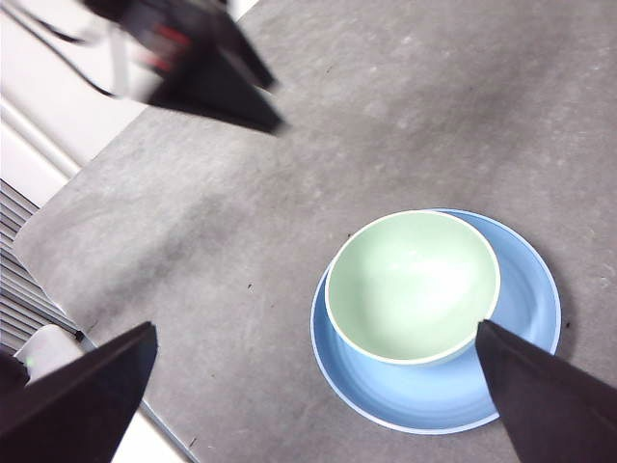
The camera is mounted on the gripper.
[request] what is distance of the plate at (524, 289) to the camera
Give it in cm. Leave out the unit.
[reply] 35.2
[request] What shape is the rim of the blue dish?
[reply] The blue dish has a round rim.
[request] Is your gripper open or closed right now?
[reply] Open
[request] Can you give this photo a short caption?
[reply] Green bowl on a blue dish
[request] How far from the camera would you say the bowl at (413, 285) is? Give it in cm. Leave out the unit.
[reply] 39.2
